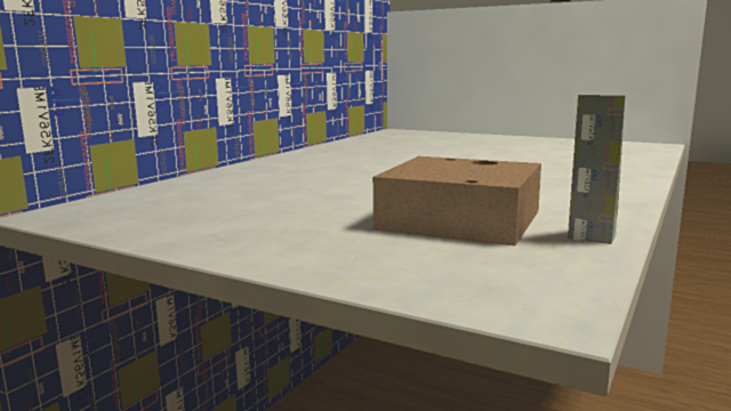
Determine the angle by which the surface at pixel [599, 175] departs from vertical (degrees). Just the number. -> 0
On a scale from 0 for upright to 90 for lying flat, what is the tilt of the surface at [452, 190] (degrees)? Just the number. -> 0
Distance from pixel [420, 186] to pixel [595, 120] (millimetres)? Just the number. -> 207
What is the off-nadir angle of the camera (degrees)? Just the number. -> 76
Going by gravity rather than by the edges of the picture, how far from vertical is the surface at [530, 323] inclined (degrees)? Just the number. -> 90
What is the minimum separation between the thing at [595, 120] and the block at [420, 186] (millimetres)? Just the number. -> 50
